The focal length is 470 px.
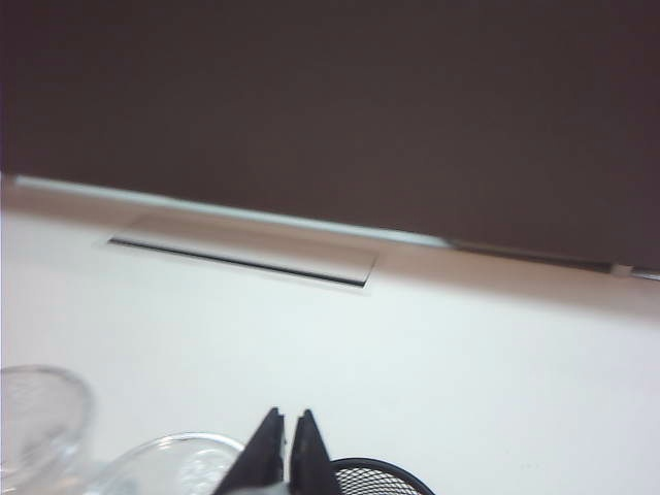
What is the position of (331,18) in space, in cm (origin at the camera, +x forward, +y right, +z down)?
(56.7, -0.5, -27.4)

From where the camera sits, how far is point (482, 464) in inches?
14.44

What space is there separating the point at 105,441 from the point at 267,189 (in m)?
0.419

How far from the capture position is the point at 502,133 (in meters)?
0.579

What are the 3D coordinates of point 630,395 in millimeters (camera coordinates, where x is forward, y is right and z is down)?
(439, 275, 140)

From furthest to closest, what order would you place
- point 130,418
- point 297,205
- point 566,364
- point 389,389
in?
point 297,205 → point 566,364 → point 389,389 → point 130,418

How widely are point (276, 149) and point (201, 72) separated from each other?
0.462 feet

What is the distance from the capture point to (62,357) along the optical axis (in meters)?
0.455

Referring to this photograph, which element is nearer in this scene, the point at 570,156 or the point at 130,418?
the point at 130,418

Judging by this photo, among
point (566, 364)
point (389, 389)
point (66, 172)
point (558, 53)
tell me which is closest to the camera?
point (389, 389)

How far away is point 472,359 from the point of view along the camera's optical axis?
0.474 m

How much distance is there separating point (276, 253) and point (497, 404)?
0.352m

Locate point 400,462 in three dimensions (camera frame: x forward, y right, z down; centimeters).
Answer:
(36.6, 5.0, 16.8)

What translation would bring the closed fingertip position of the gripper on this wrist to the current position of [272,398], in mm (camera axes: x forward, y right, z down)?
(322, -47, 99)

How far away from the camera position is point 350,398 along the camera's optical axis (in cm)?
42.1

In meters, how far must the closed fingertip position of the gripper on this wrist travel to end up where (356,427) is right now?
0.320

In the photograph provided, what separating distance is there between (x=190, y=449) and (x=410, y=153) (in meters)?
0.475

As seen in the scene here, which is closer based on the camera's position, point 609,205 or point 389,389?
point 389,389

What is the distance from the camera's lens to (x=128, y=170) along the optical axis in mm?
754

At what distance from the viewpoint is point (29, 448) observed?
0.225m

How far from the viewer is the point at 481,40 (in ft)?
1.762

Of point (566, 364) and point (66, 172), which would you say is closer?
point (566, 364)

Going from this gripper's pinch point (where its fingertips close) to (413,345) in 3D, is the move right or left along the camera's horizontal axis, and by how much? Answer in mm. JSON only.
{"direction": "right", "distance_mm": 89}

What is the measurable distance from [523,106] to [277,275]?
36.1 cm

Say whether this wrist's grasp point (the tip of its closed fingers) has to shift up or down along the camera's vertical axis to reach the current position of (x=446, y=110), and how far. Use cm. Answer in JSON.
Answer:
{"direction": "up", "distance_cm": 20.5}

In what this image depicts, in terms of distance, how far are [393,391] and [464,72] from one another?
1.227 feet

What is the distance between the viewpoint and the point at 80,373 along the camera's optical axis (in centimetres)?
43.6
